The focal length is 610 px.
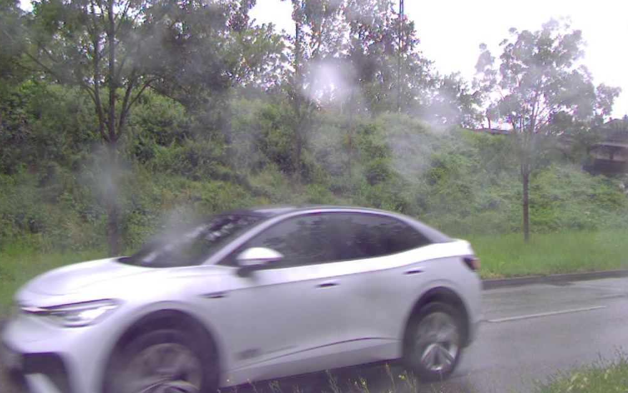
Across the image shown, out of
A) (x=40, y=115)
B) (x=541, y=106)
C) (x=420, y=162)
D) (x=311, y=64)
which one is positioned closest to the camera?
(x=40, y=115)

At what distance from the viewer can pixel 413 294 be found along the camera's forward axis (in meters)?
5.73

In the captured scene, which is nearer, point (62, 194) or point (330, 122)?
point (62, 194)

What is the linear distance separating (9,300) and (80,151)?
11232 millimetres

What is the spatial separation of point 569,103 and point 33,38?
16409mm

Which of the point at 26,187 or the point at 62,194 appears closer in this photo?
the point at 26,187

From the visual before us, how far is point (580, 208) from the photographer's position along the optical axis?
28.6m

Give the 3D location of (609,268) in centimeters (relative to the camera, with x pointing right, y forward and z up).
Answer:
(766, 1708, -181)

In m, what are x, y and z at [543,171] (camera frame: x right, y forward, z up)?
(12.44, 35.28, 1.30)

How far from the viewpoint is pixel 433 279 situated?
5880mm

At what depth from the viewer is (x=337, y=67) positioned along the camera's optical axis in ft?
84.6

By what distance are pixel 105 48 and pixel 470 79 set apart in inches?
538

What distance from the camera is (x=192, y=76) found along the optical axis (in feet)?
39.2

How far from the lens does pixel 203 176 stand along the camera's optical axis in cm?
2051

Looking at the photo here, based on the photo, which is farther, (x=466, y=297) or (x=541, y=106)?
(x=541, y=106)

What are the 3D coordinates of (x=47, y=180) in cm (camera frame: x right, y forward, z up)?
(-816, 1798, 48)

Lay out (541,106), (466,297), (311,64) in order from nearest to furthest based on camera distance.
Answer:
(466,297) → (541,106) → (311,64)

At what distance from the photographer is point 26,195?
54.6ft

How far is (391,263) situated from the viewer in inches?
221

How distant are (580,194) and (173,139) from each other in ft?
72.2

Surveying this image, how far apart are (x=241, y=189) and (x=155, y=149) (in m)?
3.30

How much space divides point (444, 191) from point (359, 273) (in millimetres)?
22598

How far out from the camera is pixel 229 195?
2076 cm
